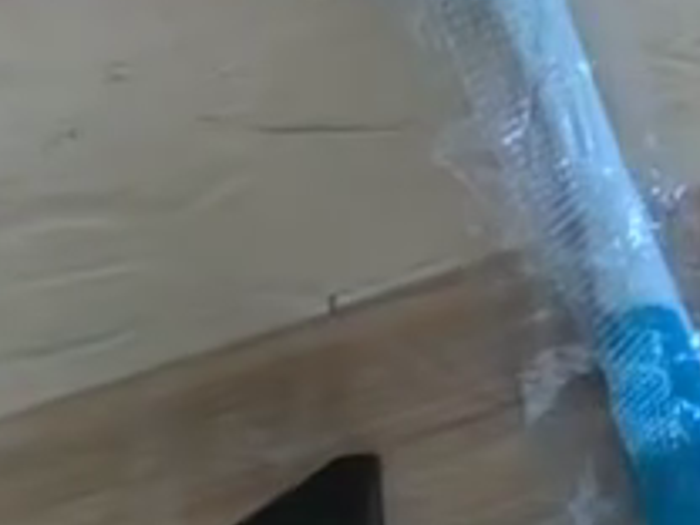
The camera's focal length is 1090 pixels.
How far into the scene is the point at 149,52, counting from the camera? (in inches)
3.9 inches.
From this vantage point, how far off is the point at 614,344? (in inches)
4.0 inches.
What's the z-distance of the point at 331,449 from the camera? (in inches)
4.2 inches.
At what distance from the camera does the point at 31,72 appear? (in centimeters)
9.9 centimeters.
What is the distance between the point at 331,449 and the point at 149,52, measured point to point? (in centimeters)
4.1 centimeters.
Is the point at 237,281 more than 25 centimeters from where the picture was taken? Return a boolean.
False
